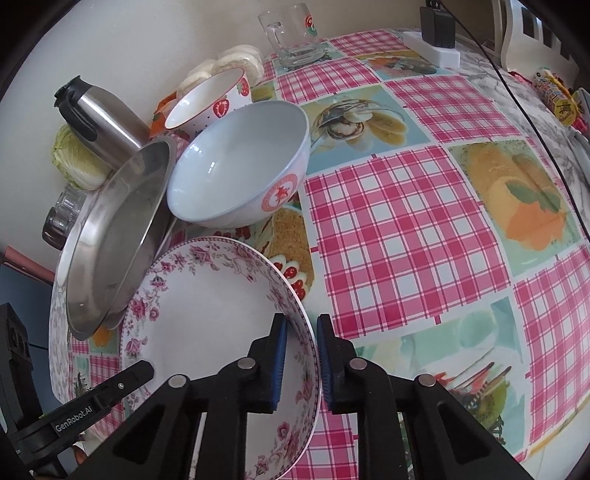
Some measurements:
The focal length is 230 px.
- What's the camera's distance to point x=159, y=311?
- 0.169 metres
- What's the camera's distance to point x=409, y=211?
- 0.140 metres
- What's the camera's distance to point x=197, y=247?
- 0.154 metres
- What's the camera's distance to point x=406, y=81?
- 0.186 metres
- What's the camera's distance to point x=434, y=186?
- 0.138 metres
